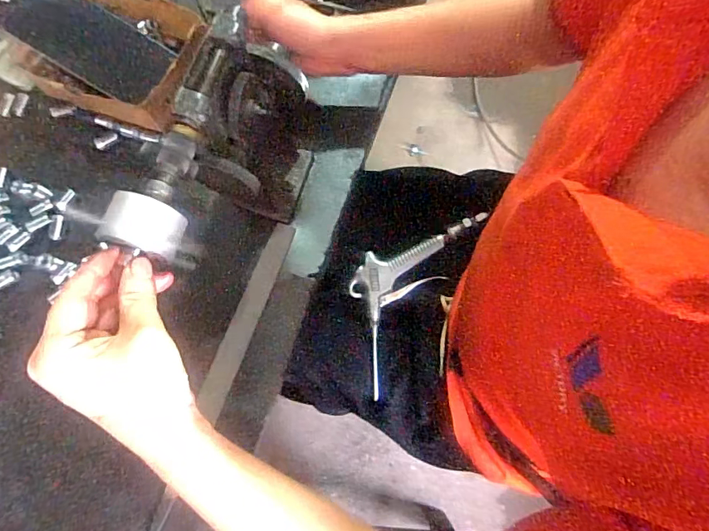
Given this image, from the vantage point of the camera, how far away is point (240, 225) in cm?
46.6

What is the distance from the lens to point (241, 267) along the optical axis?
463mm

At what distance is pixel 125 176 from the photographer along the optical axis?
0.492 meters

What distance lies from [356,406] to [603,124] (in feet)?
1.412

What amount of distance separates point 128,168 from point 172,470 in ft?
1.121

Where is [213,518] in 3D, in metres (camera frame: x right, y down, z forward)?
(-0.082, 0.147, 0.270)

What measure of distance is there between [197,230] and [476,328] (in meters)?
0.287

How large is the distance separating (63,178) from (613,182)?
1.683ft

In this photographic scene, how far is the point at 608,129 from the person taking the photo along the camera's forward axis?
0.238 m

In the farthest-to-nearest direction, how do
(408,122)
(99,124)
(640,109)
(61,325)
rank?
(408,122) → (99,124) → (61,325) → (640,109)

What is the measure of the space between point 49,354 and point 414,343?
39.3cm

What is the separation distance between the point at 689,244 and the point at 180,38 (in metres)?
0.545

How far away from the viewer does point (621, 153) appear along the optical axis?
224 millimetres

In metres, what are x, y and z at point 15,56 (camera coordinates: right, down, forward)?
(-0.352, -0.218, 0.484)

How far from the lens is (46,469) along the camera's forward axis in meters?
0.416

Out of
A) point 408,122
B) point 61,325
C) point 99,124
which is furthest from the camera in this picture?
point 408,122

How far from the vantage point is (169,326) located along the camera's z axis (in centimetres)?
43.1

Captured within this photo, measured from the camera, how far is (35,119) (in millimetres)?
523

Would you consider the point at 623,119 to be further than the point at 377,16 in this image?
No

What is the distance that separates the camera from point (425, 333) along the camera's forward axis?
0.559m

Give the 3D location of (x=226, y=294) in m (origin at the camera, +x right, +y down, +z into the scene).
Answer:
(-0.125, 0.029, 0.454)

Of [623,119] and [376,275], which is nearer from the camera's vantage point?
[623,119]

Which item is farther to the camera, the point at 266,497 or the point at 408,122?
the point at 408,122
